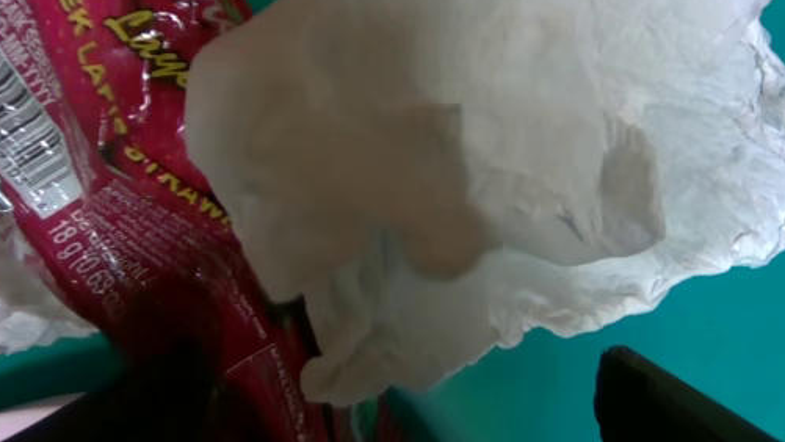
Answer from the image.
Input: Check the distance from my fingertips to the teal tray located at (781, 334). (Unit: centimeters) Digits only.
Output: 11.1
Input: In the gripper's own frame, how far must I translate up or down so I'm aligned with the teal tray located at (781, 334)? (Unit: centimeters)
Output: down 2.4
